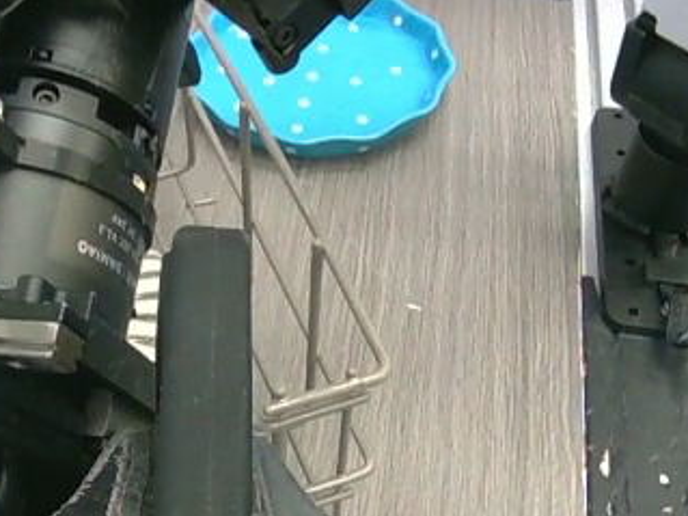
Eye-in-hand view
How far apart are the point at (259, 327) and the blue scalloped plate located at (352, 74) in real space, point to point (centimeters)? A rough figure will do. 24 cm
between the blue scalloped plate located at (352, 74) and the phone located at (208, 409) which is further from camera the blue scalloped plate
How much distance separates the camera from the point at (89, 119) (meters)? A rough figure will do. 0.18 m
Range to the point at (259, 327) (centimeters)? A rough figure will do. 50 cm
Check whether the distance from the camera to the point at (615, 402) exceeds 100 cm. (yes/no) no
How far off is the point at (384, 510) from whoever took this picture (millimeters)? 424 mm
